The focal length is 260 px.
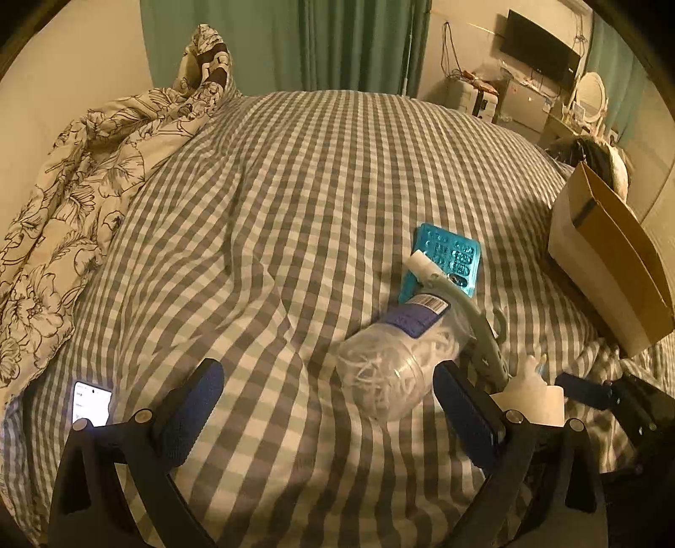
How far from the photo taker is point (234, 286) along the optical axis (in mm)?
193

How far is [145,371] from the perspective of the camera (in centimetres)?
10.8

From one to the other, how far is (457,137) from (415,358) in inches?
15.85

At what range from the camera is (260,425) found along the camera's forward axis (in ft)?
0.351

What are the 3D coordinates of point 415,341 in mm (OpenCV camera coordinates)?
(55, 33, 153)

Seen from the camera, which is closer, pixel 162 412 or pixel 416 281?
pixel 162 412

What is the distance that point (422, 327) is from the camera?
0.154 m

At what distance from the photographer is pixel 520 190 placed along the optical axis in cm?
29.6

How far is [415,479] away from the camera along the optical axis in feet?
0.402

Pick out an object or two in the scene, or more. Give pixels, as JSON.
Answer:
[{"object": "clear floss jar", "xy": [392, 358]}]

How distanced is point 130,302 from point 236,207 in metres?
0.140

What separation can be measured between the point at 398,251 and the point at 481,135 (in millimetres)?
357

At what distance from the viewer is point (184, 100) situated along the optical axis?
331mm

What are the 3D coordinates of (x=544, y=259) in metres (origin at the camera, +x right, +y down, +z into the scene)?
(0.256, -0.035, 0.226)

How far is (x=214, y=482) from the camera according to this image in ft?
0.256

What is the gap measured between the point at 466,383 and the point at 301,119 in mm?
423

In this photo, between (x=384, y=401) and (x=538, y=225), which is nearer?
(x=384, y=401)

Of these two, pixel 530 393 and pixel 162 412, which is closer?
pixel 162 412
